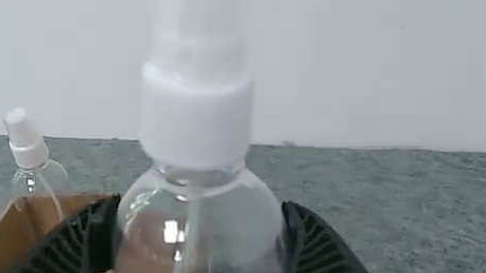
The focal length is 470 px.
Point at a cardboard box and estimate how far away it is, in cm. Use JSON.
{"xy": [4, 246], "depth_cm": 35.9}
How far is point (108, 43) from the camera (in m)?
0.488
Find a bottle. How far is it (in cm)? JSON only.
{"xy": [39, 179], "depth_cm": 33.2}
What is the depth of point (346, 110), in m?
0.465
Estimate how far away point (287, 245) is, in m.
0.114
